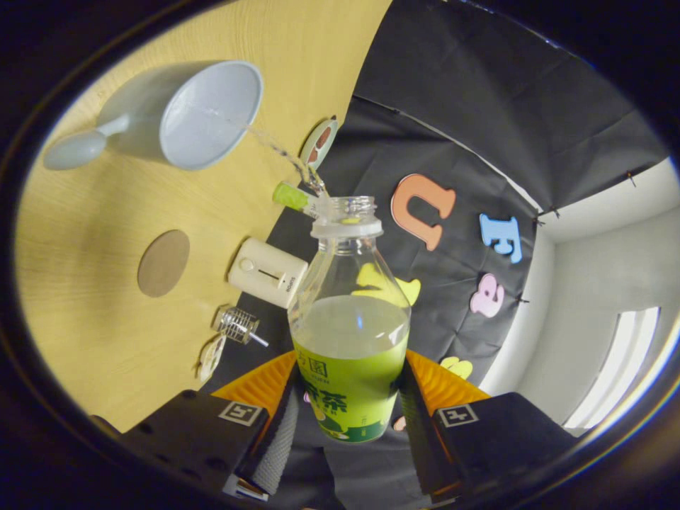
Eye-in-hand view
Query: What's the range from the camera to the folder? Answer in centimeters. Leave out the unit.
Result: Not in the image
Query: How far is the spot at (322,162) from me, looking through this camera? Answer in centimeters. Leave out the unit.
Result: 77.9
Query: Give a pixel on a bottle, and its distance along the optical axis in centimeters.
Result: (349,333), 9.2 centimeters
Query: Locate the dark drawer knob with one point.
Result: Not in view
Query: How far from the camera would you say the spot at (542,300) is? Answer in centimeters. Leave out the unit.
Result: 129.2
